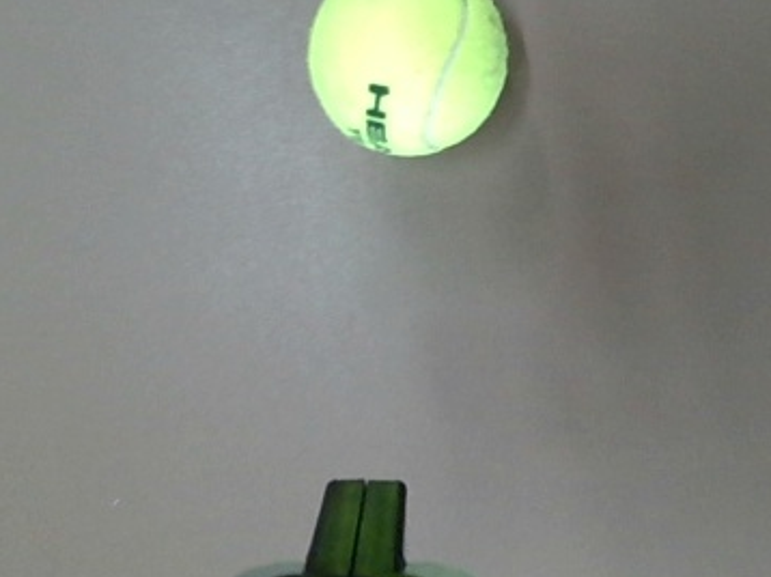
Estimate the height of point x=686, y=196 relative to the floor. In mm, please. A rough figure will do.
0 mm.
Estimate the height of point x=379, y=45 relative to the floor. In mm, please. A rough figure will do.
60 mm.
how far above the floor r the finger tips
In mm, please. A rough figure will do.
160 mm.
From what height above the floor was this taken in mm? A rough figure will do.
316 mm.
